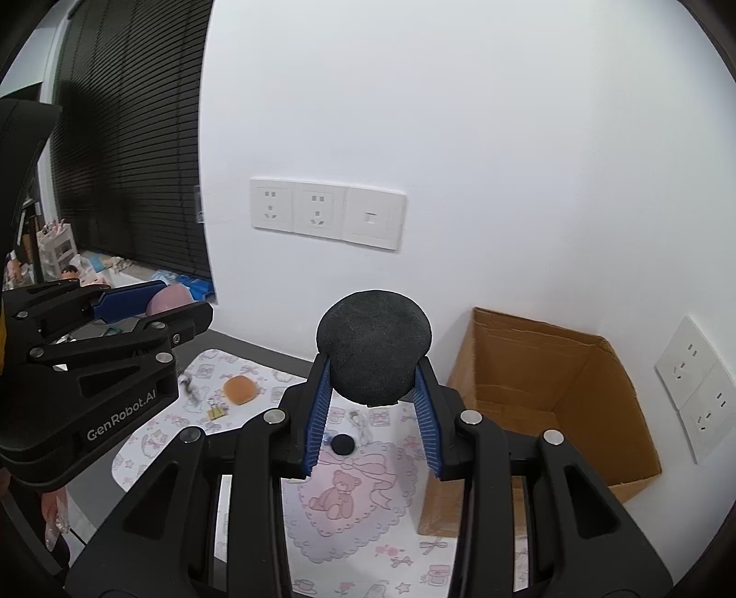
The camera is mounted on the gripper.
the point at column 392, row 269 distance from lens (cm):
43.5
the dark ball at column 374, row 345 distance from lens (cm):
11.5
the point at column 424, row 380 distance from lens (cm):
9.6
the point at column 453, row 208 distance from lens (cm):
36.6
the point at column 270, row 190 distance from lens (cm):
41.1
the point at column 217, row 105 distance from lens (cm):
35.2
